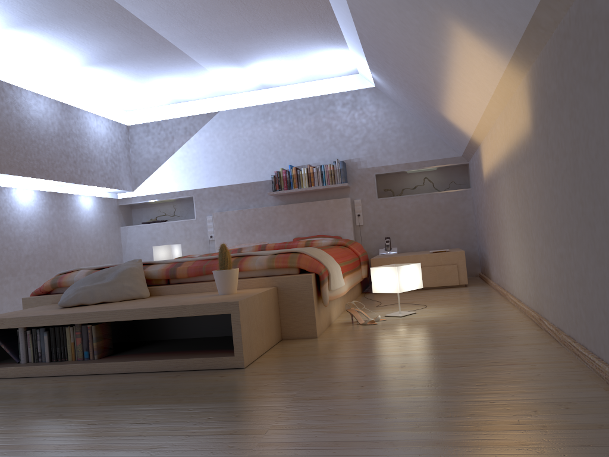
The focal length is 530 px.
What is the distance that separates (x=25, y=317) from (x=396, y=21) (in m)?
2.70

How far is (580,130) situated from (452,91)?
2.05m

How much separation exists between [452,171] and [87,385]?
4733mm

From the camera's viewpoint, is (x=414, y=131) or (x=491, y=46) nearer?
(x=491, y=46)

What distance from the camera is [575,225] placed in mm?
1945

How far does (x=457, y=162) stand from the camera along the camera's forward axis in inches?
225

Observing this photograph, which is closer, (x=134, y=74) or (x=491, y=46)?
(x=491, y=46)

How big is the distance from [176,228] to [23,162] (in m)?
2.03

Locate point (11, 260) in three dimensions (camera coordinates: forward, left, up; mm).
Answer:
(4829, 2682, -291)

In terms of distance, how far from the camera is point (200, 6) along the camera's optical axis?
156 inches

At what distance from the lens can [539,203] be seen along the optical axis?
99.0 inches

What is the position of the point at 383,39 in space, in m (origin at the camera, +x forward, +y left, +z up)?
(3.88, -0.58, 1.39)

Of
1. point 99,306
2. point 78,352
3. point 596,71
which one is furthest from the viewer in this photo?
point 99,306

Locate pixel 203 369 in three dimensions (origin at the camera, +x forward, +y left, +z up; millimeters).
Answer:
(2431, 467, -648)

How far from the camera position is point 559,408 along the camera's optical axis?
59.3 inches

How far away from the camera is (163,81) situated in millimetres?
5581

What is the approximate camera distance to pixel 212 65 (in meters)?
5.24

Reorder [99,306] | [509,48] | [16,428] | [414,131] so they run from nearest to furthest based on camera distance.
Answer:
1. [16,428]
2. [509,48]
3. [99,306]
4. [414,131]

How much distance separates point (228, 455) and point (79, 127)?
5.07 metres

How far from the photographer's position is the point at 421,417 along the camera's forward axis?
154 centimetres

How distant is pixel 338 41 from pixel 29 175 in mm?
3110

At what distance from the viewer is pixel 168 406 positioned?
1.90m

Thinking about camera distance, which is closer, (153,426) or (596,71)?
(596,71)
